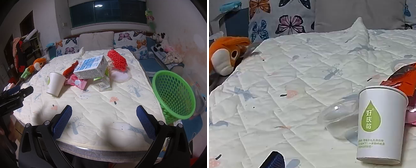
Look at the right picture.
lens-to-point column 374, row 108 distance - 208 millimeters
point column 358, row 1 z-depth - 1119 millimeters
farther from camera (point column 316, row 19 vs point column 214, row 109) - Point column 316, row 19
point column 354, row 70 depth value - 415 millimeters
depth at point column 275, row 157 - 104 millimeters
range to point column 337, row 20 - 1179 millimeters
